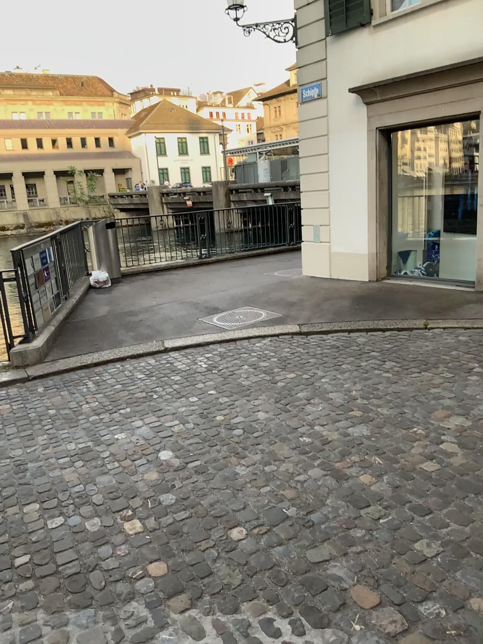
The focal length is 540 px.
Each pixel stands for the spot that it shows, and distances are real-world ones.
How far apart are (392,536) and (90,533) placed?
1425 millimetres

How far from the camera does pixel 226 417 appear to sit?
3.87m

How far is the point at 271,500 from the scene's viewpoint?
8.96ft

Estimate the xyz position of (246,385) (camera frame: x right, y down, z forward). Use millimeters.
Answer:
(34, 541, 4484)

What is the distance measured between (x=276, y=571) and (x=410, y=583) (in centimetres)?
53

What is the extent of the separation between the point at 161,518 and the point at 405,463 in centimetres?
134

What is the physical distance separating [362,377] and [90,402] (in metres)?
2.26

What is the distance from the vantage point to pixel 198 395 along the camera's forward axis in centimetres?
440

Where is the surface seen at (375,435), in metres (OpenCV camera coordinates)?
(0.82, 0.71, 3.33)

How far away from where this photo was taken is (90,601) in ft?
7.10

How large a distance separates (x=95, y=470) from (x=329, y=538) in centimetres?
157

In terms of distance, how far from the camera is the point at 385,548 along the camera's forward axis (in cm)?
228

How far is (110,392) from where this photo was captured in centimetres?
471

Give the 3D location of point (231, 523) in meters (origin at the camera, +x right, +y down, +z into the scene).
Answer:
(-0.05, 0.97, 2.57)

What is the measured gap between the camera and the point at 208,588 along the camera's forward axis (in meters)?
2.16

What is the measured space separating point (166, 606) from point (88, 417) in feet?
7.53

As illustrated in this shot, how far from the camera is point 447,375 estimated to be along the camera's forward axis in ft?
13.8

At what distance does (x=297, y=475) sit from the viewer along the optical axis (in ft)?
9.68
